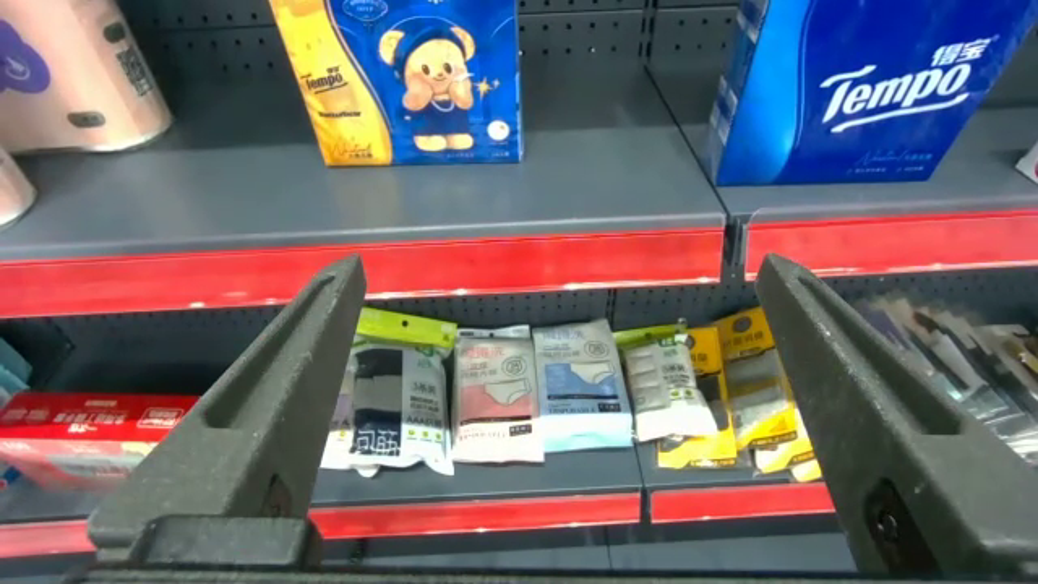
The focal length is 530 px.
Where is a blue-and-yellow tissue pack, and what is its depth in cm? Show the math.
Location: (406, 64)
Opposite edges: (297, 82), (518, 82)
Apparent size = 518 - 297 = 221 px
Actual size ≈ 16.1 cm
Depth = focal length · actual size / apparent size = 530 · 16.1 / 221 = 38.6 cm
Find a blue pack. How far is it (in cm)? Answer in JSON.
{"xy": [860, 78], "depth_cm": 34.8}
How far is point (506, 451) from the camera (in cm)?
69.8
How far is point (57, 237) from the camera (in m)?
0.371
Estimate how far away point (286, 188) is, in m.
0.415
